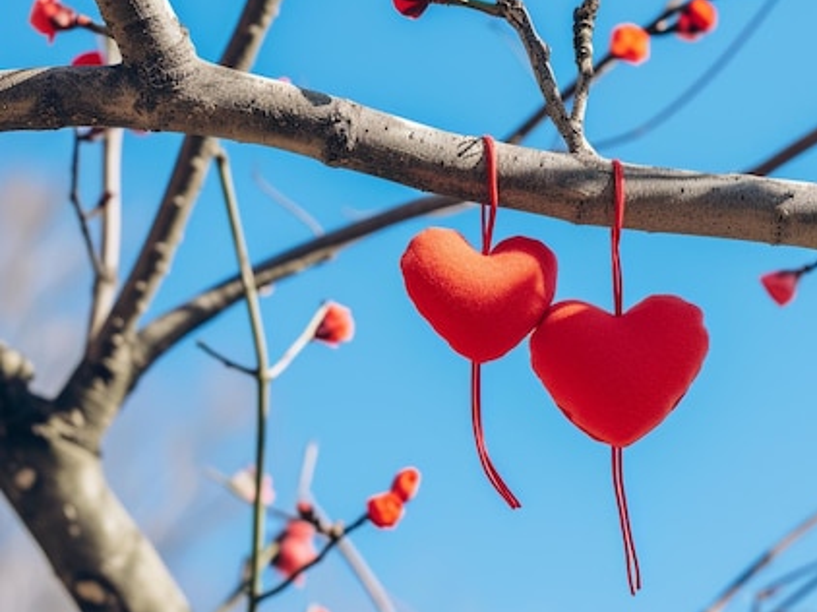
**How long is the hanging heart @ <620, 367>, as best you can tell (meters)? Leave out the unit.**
0.127

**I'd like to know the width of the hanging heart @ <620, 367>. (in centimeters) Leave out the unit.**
5.0

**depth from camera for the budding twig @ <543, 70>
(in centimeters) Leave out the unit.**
57.2

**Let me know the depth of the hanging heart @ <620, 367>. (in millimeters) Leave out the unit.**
578

